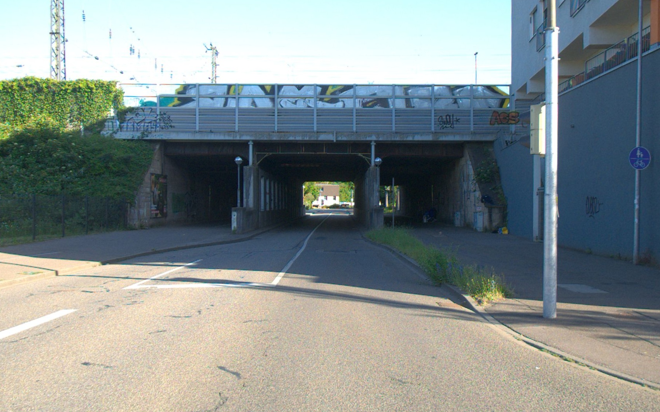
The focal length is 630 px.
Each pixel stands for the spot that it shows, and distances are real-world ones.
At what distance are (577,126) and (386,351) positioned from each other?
17.9 m

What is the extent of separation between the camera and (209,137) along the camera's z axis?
40.1 m

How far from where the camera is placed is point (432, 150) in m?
41.8

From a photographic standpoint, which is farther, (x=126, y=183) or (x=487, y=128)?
(x=487, y=128)

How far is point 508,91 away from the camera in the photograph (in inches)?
1572

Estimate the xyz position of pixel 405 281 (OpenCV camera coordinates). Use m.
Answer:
(1.70, 1.62, 14.09)

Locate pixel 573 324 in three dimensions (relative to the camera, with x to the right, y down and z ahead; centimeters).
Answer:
(349, 162, 891)

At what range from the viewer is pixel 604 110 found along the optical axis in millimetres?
20020

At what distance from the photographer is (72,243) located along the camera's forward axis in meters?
24.9

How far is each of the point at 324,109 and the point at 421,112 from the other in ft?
20.3

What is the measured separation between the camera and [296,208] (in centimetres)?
7517

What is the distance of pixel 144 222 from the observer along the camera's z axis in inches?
1471

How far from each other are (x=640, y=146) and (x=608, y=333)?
10.2 metres

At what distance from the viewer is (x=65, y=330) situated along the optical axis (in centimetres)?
846

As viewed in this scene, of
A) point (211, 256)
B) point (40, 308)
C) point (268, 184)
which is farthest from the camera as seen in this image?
point (268, 184)

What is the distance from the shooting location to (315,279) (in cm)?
1391

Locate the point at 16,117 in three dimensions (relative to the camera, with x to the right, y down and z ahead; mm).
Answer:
(-19674, -5304, 40009)

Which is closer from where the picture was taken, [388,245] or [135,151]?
[388,245]

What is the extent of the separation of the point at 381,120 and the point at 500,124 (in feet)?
25.1

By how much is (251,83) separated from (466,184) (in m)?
15.2

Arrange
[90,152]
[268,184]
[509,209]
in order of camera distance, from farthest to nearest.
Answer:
[268,184] > [90,152] > [509,209]

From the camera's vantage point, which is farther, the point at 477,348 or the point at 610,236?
the point at 610,236

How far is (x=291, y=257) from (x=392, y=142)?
23.1 metres
